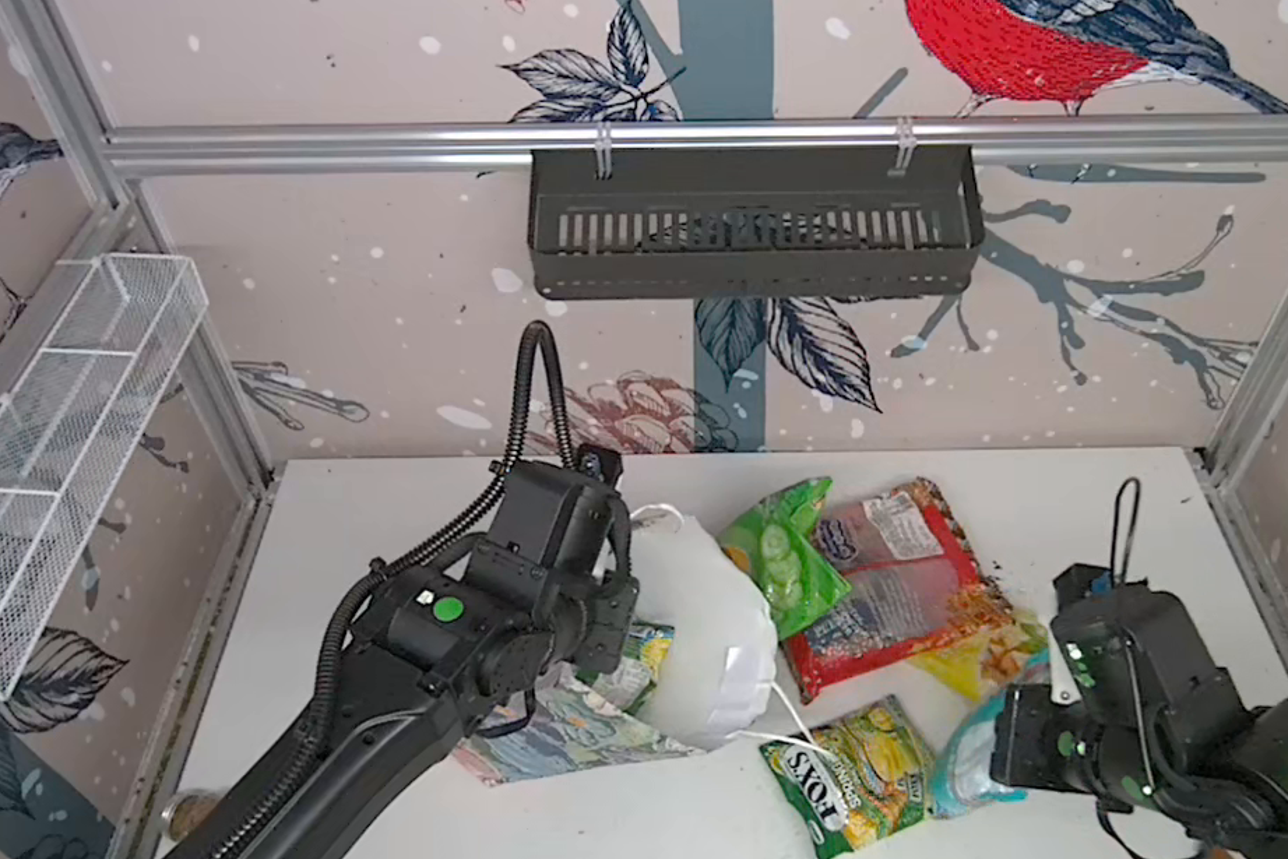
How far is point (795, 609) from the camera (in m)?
0.952
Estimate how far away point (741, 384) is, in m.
1.207
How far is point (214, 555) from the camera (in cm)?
120.7
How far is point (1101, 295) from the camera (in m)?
1.113
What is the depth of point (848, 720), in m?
0.985
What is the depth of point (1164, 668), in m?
0.526
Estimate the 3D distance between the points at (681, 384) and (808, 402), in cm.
15.6
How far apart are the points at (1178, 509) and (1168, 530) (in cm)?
4.1
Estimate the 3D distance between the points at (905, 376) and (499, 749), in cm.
64.6
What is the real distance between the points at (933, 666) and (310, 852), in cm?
65.4
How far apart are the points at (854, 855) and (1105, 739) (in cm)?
36.4
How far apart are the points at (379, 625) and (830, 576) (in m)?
0.502
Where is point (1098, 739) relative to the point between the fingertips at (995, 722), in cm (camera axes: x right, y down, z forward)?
1.5, -1.6, -15.2
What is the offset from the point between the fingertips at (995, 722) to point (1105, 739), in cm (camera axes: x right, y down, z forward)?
1.6, -1.7, -16.0
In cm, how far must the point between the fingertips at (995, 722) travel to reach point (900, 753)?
20.9
